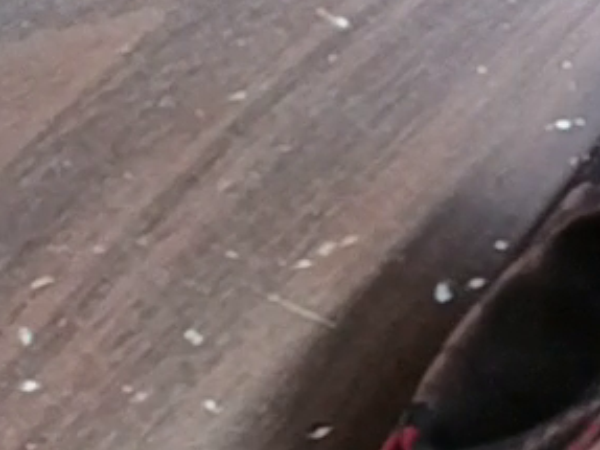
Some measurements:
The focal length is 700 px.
Question: depth from camera for point (145,199)
[A] 69 mm [B] 106 mm
Answer: B

Question: From where this photo was taken, how far away is point (235,285)?
[A] 205 mm [B] 106 mm
Answer: B

Question: Give an estimate of the distance between point (235,285) and point (586,193).
[A] 75 mm [B] 143 mm [C] 21 mm [D] 39 mm
Answer: A

Question: Would you say point (586,193) is behind point (49,47), depth-wise, from the camera's view?
[A] No [B] Yes
Answer: B

Question: Point (254,264) is how far from the camera?
[A] 108 mm [B] 223 mm
Answer: A

Question: I'm wondering how far point (145,199) is from point (550,354).
[A] 30 mm [B] 64 mm
Answer: B

Question: What distance is point (291,350) from the camera at?
[A] 164 mm [B] 105 mm [C] 67 mm [D] 258 mm
Answer: B

